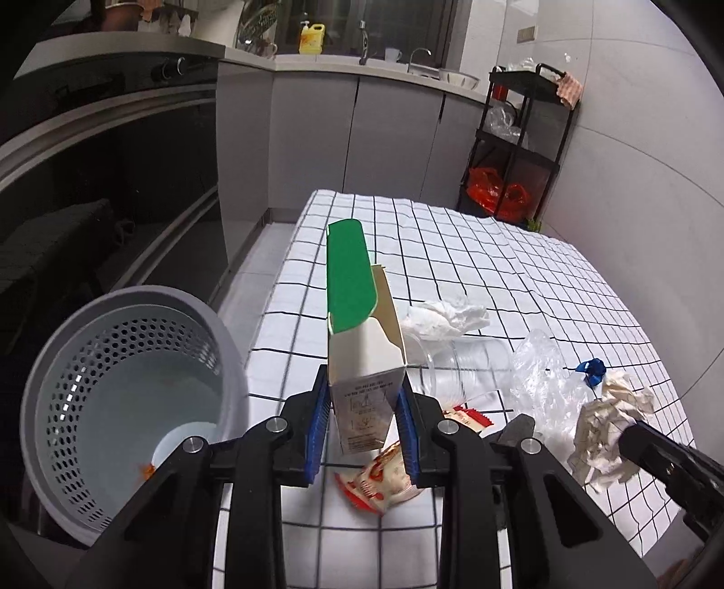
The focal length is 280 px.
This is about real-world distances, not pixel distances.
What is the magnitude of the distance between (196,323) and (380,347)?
222 mm

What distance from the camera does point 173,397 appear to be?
0.32 metres

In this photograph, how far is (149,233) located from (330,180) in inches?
35.37

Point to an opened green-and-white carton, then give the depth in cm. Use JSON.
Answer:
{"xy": [362, 326], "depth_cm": 9.2}

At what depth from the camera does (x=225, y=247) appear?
81.0cm

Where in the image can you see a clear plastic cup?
(462,367)

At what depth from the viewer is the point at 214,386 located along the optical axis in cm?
28.8

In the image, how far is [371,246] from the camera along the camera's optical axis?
1.288 feet

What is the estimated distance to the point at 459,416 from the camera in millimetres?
181

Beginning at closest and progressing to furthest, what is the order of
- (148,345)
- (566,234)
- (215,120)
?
1. (148,345)
2. (215,120)
3. (566,234)

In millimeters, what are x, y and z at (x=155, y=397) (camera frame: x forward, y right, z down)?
(303, -299, 136)

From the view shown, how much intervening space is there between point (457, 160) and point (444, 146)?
3.51 inches

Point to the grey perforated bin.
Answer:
(131, 399)

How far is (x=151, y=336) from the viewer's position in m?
0.26

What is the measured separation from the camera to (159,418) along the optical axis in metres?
0.32

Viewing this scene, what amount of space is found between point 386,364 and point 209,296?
2.650 ft

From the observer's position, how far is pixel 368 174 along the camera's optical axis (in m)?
1.13

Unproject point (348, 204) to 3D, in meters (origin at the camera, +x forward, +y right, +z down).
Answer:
(0.495, -0.026, -0.184)

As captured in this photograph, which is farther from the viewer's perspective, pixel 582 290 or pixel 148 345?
pixel 582 290

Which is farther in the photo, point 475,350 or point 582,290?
point 582,290
